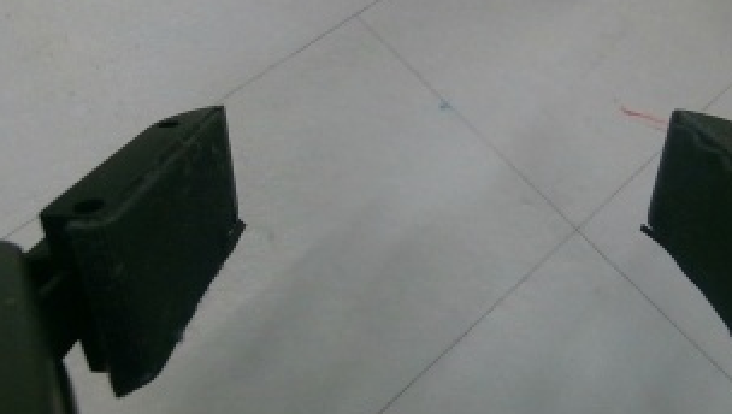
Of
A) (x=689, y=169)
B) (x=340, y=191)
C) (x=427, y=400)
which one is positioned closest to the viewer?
(x=689, y=169)

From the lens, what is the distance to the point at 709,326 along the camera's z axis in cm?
12.1

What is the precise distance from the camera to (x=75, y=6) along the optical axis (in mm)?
168

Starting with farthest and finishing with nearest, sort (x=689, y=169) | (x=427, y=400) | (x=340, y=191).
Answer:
1. (x=340, y=191)
2. (x=427, y=400)
3. (x=689, y=169)

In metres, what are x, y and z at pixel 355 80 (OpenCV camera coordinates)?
(-0.003, -0.037, 0.153)

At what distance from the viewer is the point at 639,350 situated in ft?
0.393

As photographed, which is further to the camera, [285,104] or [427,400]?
[285,104]

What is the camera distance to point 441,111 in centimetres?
14.8

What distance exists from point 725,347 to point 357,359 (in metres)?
0.088

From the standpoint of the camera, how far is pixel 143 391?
0.124 m

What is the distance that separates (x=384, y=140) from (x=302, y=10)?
0.174 feet

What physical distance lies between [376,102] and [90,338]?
0.323 ft

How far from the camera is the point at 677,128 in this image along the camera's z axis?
0.084 metres

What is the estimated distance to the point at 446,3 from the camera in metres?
0.162

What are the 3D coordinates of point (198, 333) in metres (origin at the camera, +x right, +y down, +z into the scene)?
(-0.039, 0.030, 0.128)

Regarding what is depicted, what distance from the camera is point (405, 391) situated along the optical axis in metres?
0.120

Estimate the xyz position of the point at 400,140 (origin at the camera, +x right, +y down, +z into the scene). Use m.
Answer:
(0.010, -0.018, 0.145)

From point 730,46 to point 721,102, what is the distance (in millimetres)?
22

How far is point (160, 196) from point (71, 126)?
0.307 feet

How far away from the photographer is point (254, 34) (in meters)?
0.160

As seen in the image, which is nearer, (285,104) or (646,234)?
(646,234)

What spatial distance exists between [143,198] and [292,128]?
0.079 metres

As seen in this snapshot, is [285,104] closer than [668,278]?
No
